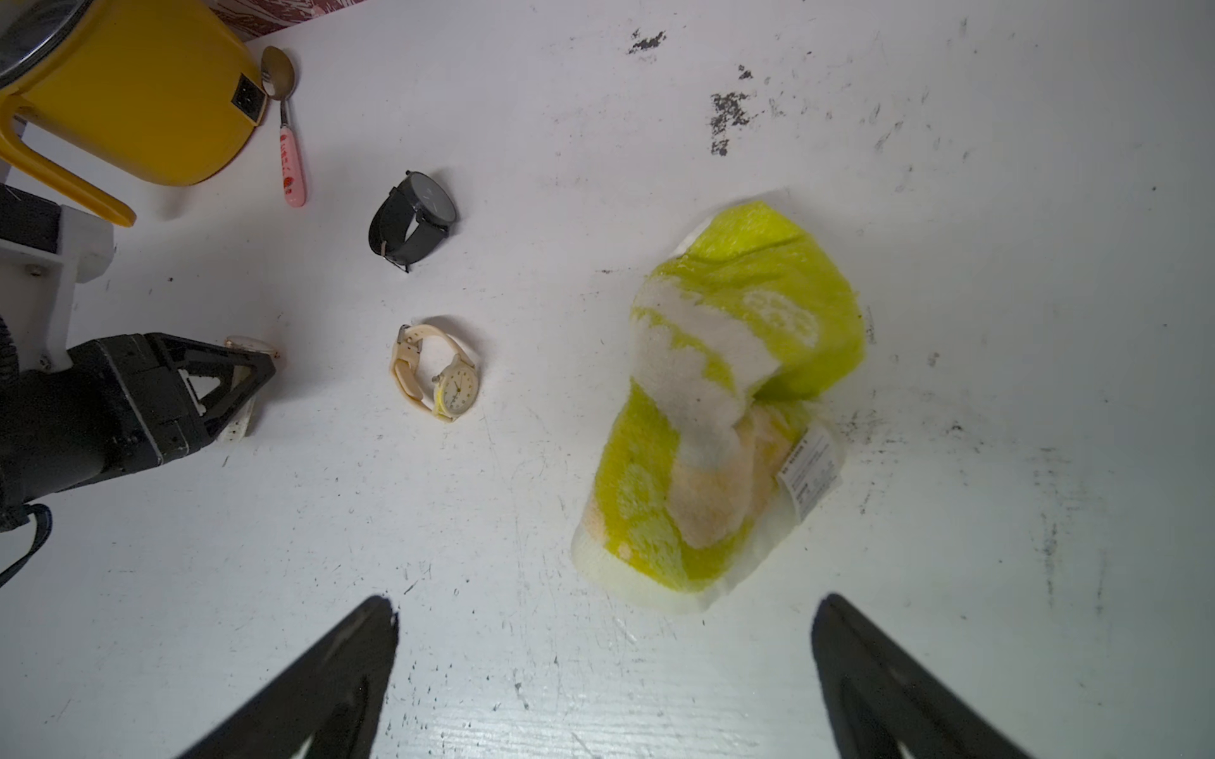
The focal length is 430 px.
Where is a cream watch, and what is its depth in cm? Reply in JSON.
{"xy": [457, 383], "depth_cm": 26.9}
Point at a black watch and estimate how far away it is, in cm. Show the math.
Location: (419, 201)
Edge pixels: (387, 259), (438, 184)
Size in the image = √((438 − 387)² + (259 − 184)²) = 91 px
Physical size ≈ 6.3 cm
Distance from the camera = focal length × physical size / size in the image = 430 × 6.3 / 91 = 29.8 cm
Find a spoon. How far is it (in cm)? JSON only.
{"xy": [276, 64], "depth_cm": 40.7}
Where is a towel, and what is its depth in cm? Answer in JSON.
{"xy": [748, 327], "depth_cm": 15.4}
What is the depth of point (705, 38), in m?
0.309
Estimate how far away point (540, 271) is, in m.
0.297
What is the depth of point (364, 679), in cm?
8.4
